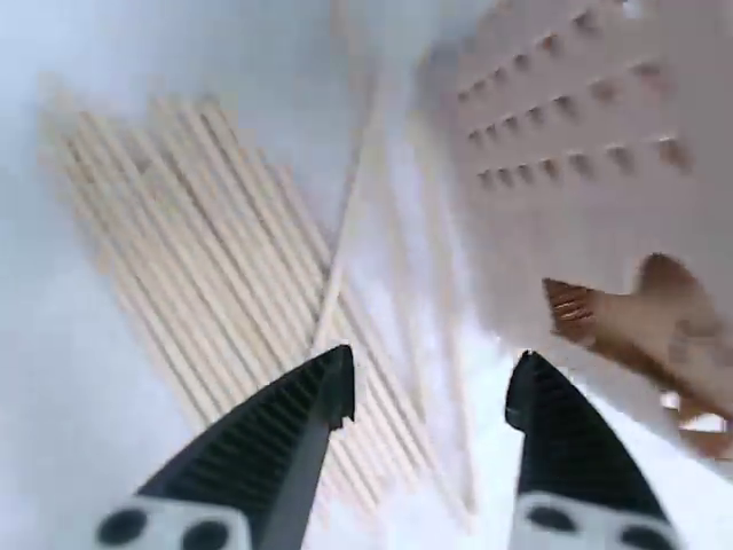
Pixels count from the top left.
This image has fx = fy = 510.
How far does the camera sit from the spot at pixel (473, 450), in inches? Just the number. 9.5
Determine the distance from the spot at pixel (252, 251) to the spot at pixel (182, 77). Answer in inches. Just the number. 2.9
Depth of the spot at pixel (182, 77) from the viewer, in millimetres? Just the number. 204
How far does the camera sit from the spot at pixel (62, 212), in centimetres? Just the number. 20.0
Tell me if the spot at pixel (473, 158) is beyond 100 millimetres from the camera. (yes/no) yes
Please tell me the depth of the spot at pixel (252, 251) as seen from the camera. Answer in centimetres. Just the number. 21.5
